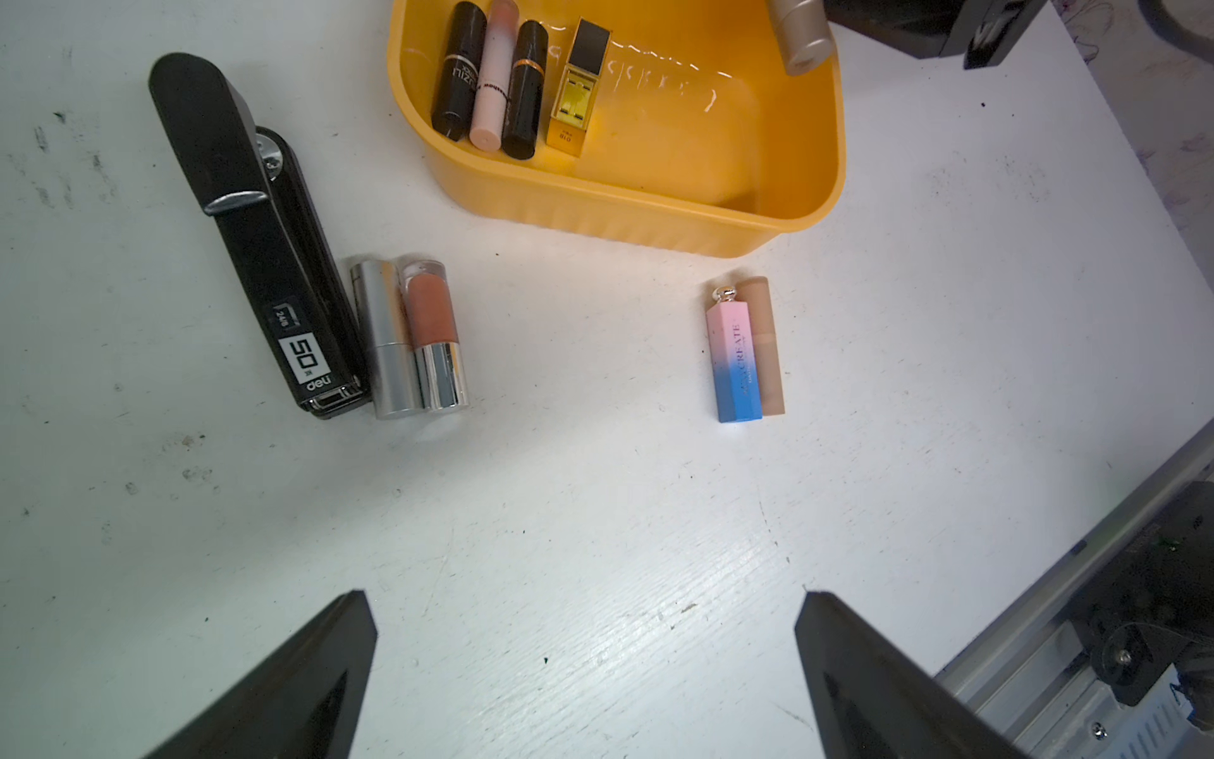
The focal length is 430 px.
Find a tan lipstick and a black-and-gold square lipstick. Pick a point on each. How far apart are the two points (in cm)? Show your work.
Tan lipstick: pixel (770, 348), depth ≈ 26.5 cm
Black-and-gold square lipstick: pixel (575, 90), depth ≈ 25.6 cm
Offset across the image ≈ 18.8 cm
Depth offset = 26.5 − 25.6 = 0.9 cm
Straight-line distance = √(offset across the image² + depth offset²) = √(18.8² + 0.9²) = 18.8 cm
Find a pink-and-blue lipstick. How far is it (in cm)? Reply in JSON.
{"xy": [733, 361], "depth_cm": 25.8}
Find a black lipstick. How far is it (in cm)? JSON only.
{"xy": [456, 67], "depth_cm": 24.2}
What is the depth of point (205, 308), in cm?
21.3
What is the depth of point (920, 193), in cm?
34.7
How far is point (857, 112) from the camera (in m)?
0.346
